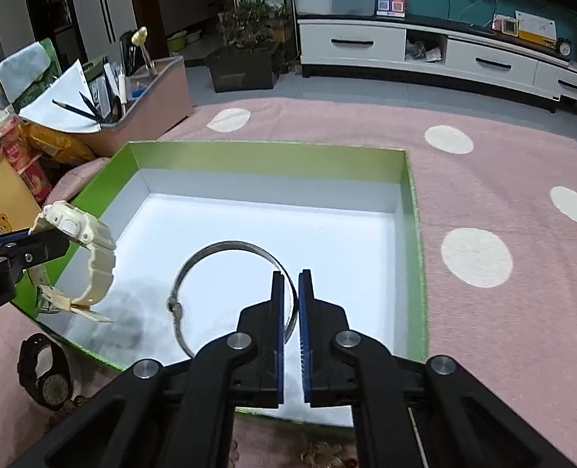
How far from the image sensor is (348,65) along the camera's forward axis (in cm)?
152.2

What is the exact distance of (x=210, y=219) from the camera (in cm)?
29.7

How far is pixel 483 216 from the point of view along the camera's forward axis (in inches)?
10.53

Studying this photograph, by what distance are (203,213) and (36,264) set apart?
0.184 m

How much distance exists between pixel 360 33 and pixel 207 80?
1047mm

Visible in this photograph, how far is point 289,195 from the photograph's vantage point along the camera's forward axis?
0.948ft

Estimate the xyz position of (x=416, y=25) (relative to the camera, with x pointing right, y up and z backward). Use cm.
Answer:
(67.9, 108.3, -124.5)

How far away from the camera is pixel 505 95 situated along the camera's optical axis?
4.457 feet

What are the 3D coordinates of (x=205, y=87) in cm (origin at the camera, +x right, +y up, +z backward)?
(-52.9, 91.5, -173.6)

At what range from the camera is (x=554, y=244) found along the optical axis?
22.9 centimetres

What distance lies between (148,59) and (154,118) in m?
0.091

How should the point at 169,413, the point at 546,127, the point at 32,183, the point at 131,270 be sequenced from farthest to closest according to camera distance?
the point at 546,127 > the point at 32,183 > the point at 131,270 > the point at 169,413

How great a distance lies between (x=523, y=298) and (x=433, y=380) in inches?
8.45

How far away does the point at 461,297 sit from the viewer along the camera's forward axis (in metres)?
0.215

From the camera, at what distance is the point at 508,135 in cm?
35.8

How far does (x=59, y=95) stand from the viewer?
369 millimetres

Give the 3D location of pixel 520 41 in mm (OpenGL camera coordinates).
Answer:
(1367, 1082, -1137)

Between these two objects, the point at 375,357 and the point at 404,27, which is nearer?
the point at 375,357

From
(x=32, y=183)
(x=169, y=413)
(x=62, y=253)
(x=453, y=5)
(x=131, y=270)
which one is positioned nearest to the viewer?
(x=169, y=413)

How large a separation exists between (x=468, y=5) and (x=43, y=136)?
2125 mm

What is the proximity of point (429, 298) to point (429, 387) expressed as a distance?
17.3 centimetres

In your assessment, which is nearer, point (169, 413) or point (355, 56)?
point (169, 413)
